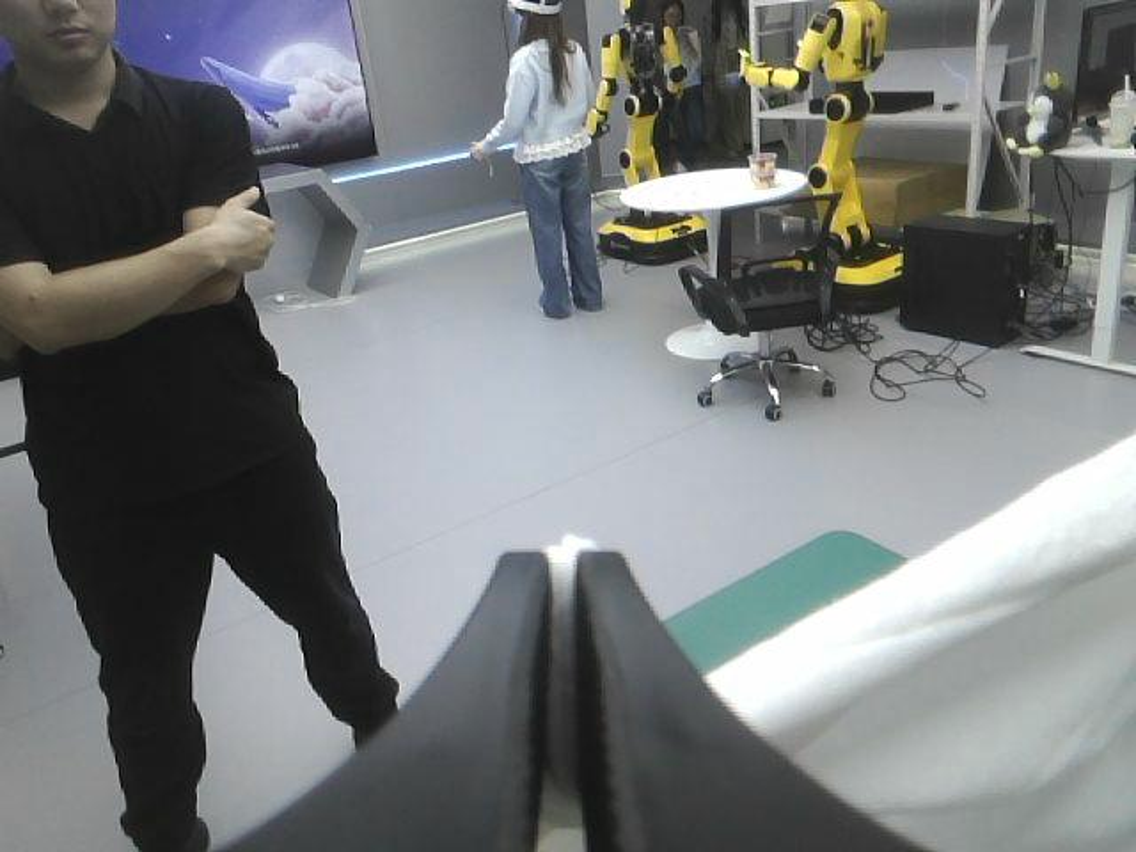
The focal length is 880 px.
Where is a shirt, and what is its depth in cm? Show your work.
Pixel: (551, 132)
Edges: (507, 90), (586, 116)
Apparent size = sqrt((586 - 507)**2 + (116 - 90)**2) = 83 px
Real size ~ 36.8 cm
Distance from the camera = focal length * real size / apparent size = 880 * 36.8 / 83 = 390.2 cm
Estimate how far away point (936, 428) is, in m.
2.892
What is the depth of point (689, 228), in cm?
461.9
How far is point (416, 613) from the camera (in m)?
2.273
